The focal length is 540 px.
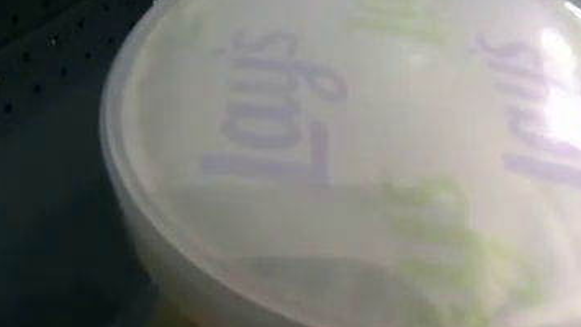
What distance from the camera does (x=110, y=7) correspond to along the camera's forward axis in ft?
1.410

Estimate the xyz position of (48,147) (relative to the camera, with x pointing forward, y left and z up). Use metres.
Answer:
(0.360, 0.157, 0.009)

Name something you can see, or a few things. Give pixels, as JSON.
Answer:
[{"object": "white lid", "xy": [406, 195]}]

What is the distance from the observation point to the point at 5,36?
0.355 metres

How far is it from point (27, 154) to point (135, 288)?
0.130m

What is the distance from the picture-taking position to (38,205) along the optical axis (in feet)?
1.064

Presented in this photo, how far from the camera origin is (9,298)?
279 millimetres

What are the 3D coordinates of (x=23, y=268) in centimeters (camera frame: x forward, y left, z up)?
(29.2, 14.3, -5.7)

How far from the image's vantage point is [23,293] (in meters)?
0.281

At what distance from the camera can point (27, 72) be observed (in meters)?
0.376

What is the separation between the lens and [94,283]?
28.7 centimetres

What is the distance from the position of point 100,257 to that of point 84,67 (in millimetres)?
178

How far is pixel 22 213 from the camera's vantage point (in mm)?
319
